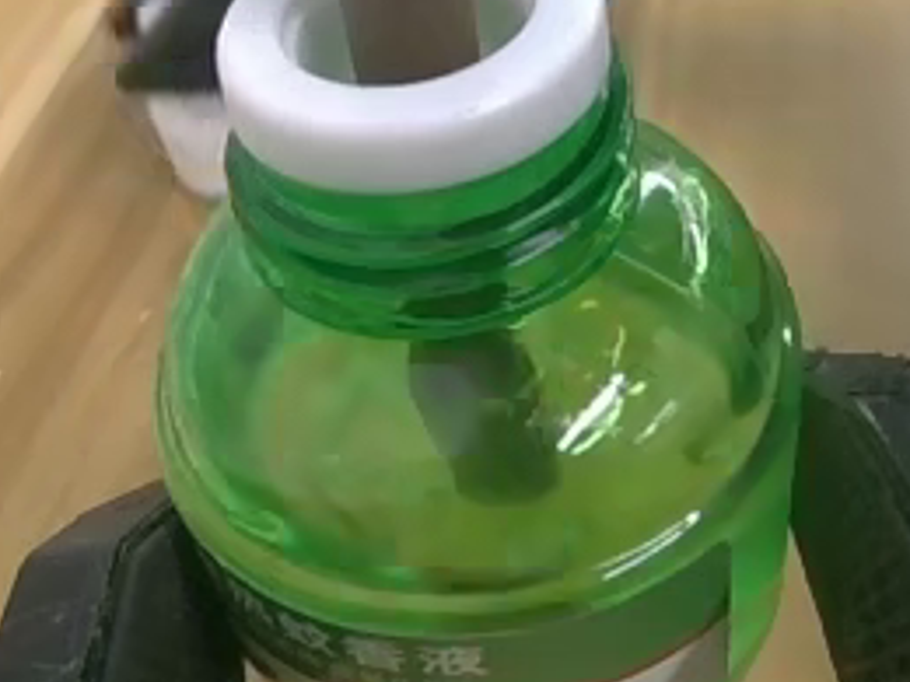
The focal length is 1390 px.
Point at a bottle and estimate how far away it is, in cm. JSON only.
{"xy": [477, 407], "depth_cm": 8.0}
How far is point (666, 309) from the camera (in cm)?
8.3
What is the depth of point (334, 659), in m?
0.086
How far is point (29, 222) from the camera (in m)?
0.270
